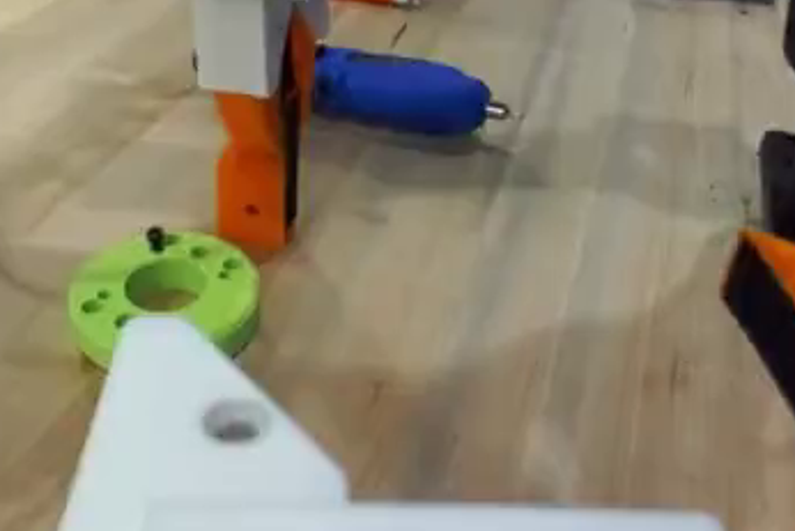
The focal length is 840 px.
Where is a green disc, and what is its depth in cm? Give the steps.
Location: (191, 276)
Edge pixels: (69, 304), (258, 287)
Span in the image = √((258 - 69)² + (304 - 287)²) = 190 px
Real span ≈ 8.7 cm
Distance = focal length · real span / span in the image = 840 · 8.7 / 190 = 38.5 cm
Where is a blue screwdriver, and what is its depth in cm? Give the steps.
Location: (400, 93)
Edge pixels: (406, 129), (416, 61)
Span in the image = √((416 - 406)² + (129 - 61)²) = 69 px
Real span ≈ 4.4 cm
Distance = focal length · real span / span in the image = 840 · 4.4 / 69 = 53.6 cm
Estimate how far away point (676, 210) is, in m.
0.502
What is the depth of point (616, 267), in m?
0.454
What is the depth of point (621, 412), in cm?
37.1
